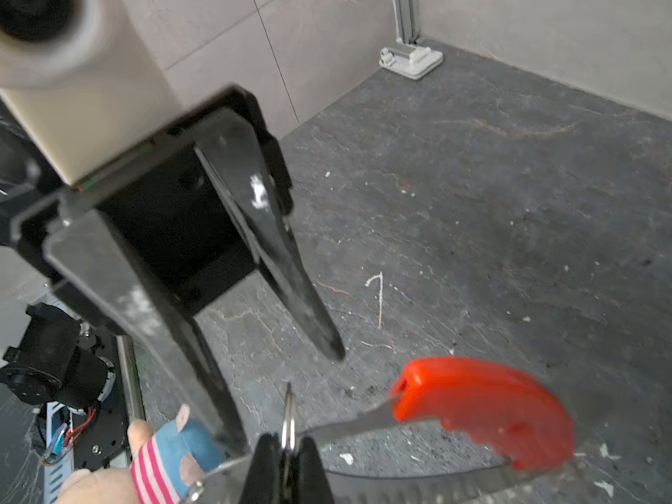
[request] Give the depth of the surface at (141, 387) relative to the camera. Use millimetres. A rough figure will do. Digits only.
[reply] 459
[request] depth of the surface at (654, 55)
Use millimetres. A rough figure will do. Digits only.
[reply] 483
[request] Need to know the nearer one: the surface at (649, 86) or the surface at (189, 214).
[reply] surface at (189, 214)
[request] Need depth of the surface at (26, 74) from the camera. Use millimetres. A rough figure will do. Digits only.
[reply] 83
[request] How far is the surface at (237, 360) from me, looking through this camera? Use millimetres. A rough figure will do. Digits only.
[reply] 445
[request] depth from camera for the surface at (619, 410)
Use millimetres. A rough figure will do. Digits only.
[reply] 338
